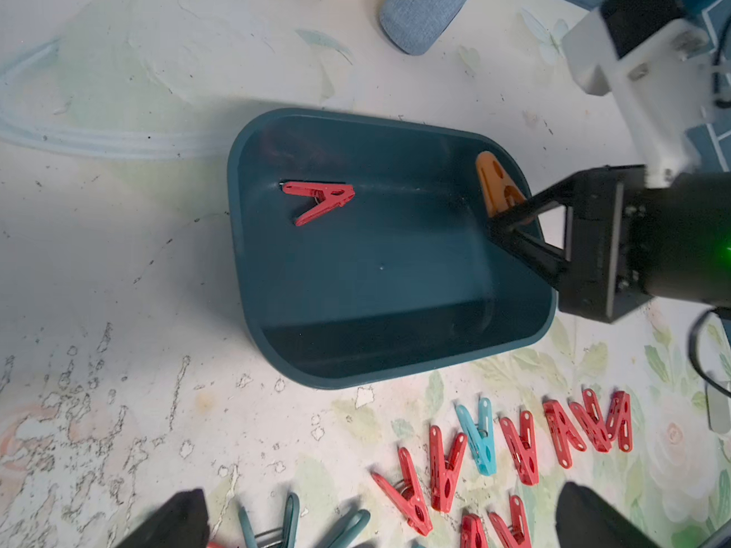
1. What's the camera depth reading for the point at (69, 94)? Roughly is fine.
Approximately 0.25 m.
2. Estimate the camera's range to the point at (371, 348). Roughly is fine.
Approximately 0.29 m.
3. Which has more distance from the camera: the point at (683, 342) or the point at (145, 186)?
The point at (683, 342).
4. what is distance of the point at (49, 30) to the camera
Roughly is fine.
Approximately 0.26 m.
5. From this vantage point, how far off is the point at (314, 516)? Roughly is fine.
Approximately 0.25 m.
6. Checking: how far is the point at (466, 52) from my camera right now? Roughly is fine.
Approximately 0.44 m.
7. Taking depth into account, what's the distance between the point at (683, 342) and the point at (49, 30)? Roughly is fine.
Approximately 0.71 m.
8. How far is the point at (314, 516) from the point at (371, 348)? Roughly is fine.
Approximately 0.11 m.
